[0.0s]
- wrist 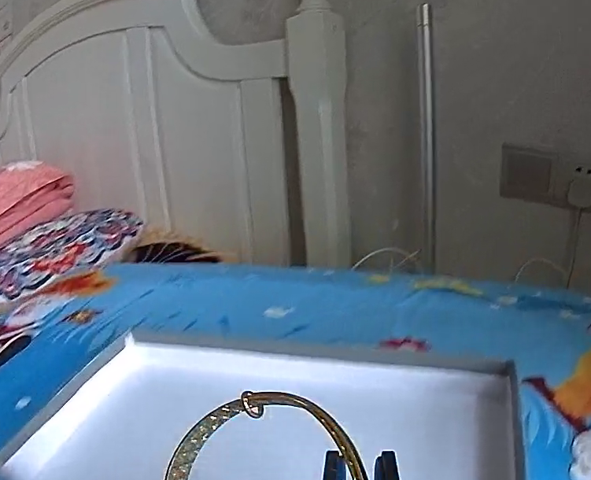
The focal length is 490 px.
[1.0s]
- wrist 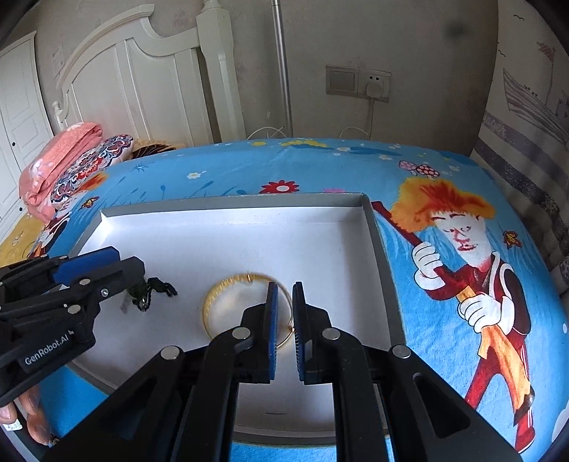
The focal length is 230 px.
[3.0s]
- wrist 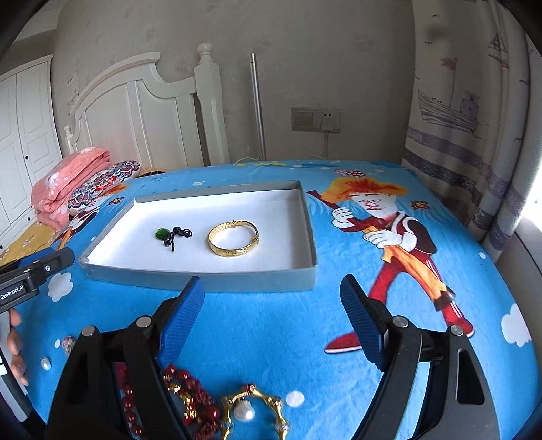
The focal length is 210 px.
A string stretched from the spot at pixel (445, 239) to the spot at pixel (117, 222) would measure 49.4 cm.
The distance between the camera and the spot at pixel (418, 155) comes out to 40.7 cm.
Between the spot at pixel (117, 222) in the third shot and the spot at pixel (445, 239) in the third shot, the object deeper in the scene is the spot at pixel (117, 222) in the third shot.
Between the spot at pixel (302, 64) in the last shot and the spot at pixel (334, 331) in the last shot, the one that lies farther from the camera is the spot at pixel (302, 64) in the last shot.
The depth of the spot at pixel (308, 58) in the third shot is 57.3 cm.
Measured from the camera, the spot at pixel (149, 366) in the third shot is 4.6 cm away.
